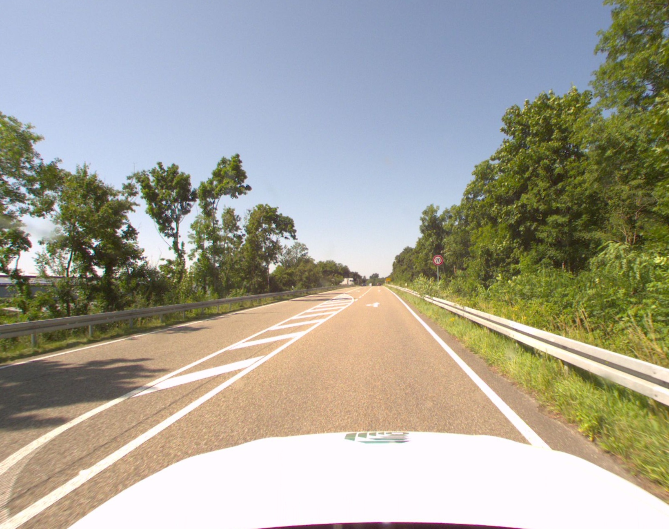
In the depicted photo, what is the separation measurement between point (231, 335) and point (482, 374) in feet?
26.8

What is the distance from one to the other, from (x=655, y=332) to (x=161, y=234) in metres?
35.7

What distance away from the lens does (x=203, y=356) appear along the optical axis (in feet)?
28.7

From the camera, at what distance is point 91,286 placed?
60.9ft

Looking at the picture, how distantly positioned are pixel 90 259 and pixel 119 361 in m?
13.2

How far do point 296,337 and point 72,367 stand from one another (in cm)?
514

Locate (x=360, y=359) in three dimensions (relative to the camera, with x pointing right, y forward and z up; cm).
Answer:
(54, 773, -186)

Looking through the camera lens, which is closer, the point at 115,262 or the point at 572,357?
the point at 572,357

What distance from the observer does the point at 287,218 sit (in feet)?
183

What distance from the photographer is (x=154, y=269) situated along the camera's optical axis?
26.2m

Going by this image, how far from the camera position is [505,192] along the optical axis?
72.2ft

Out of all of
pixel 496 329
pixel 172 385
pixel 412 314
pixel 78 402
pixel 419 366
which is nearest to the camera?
pixel 78 402

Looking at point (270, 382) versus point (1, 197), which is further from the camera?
point (1, 197)

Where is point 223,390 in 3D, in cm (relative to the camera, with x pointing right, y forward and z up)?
(-158, 584, -181)

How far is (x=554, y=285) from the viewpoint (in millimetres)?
14846

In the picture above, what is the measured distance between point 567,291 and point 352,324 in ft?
28.1

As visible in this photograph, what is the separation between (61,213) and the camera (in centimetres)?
1634

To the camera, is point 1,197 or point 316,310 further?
point 316,310

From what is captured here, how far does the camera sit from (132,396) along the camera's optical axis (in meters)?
5.75

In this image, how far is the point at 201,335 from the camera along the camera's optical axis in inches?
487

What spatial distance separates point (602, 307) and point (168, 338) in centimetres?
1157

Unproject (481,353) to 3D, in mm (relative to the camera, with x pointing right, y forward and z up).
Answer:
(2867, 7375, -1714)

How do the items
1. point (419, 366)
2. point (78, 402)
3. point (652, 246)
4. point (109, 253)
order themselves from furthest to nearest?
point (109, 253)
point (652, 246)
point (419, 366)
point (78, 402)
